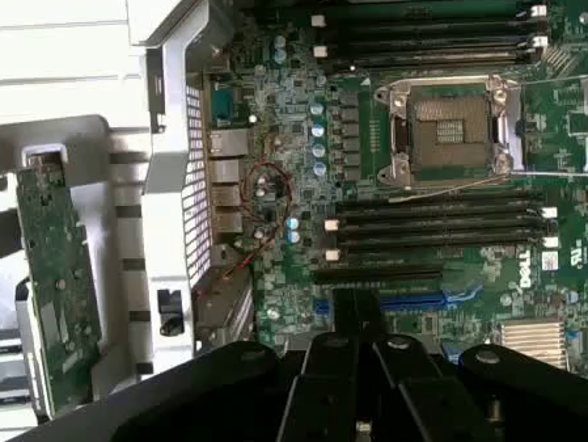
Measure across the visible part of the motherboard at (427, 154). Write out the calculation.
Actual size ≈ 23.9 cm
Edge pixels: (424, 3), (432, 342)
Size in pixels = √((432 - 424)² + (342 - 3)²) = 339 px
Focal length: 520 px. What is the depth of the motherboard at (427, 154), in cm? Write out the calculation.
Distance = focal length · actual size / size in pixels = 520 · 23.9 / 339 = 36.7 cm
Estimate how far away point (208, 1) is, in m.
0.226
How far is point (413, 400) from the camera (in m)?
0.085
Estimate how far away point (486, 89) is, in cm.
35.9
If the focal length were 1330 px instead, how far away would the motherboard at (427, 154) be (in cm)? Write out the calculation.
Distance = focal length · actual size / size in pixels = 1330 · 23.9 / 339 = 93.8 cm
